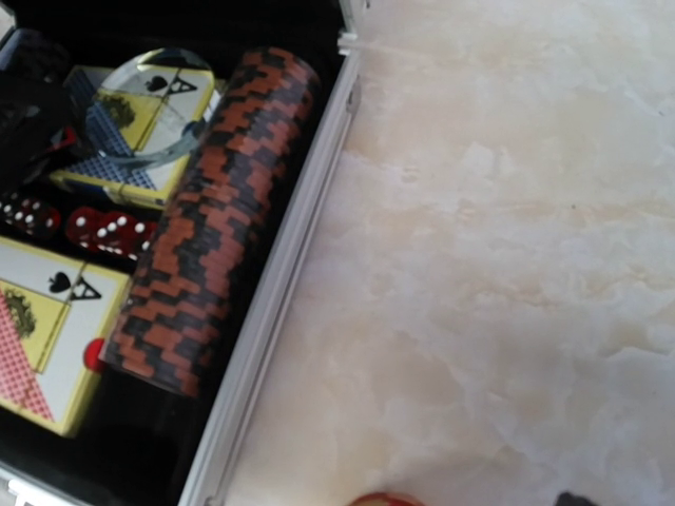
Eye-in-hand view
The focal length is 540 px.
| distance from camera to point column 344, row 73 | 215 mm |
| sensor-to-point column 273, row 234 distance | 195 mm |
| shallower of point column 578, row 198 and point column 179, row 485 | point column 179, row 485 |
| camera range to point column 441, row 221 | 220 mm |
